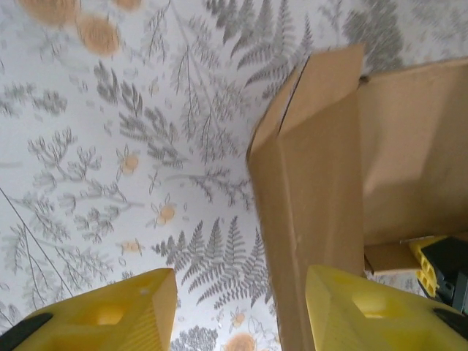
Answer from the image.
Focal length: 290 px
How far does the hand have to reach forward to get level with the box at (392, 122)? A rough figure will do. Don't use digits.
two hundred twelve millimetres
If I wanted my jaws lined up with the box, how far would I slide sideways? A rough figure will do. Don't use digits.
right: one hundred fifty-five millimetres
